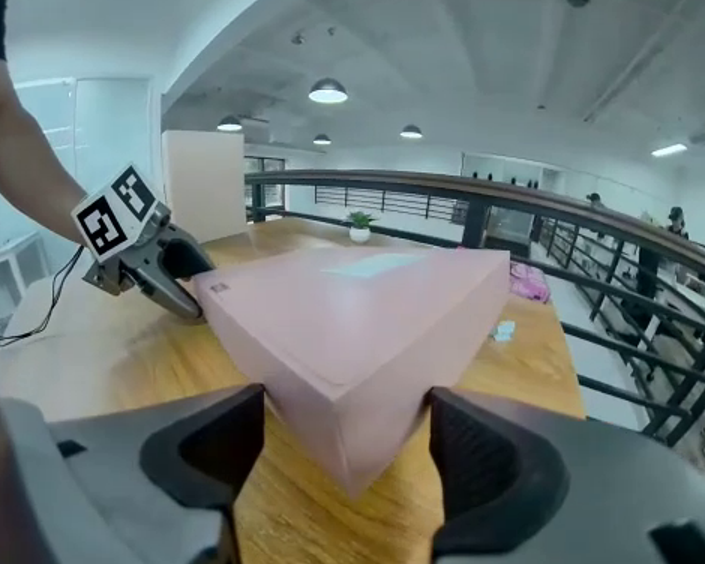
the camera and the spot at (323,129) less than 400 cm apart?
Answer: No
